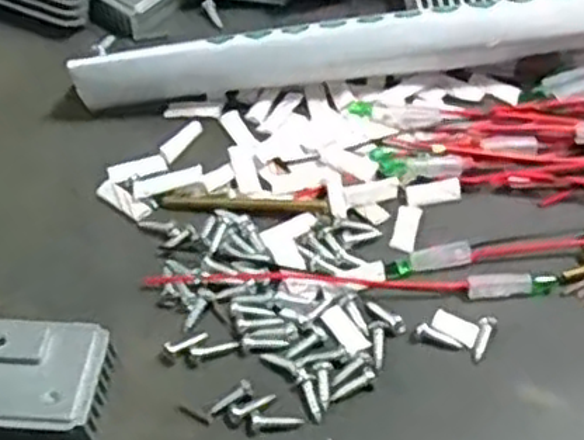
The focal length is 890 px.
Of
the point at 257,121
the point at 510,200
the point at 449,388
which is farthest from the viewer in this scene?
the point at 257,121

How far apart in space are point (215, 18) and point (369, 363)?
6.72 inches

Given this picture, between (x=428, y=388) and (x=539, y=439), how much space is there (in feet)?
0.108

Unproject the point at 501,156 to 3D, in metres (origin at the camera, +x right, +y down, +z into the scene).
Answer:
(0.070, -0.021, 0.295)

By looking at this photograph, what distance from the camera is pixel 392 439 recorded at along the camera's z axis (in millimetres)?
238

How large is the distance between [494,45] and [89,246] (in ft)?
0.504

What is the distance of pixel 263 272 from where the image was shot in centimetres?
27.4

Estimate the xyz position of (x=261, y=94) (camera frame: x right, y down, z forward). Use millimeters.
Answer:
(-11, -46, 327)

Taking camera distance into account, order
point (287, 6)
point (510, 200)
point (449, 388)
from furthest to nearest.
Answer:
point (287, 6), point (510, 200), point (449, 388)

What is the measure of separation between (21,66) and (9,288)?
0.108 m

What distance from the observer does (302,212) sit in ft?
0.946

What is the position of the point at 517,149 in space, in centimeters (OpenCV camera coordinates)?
(7.5, -2.3, 29.6)

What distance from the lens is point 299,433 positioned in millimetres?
241

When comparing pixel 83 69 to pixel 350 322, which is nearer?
pixel 350 322

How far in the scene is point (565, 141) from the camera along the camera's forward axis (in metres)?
0.298

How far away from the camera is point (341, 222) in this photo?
28.3 cm

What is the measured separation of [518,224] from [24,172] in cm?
17.0

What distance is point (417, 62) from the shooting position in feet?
1.044

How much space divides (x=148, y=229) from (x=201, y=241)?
0.063 feet

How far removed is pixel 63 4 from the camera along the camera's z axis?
35.7cm

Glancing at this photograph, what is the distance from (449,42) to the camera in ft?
1.013

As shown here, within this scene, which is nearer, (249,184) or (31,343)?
(31,343)
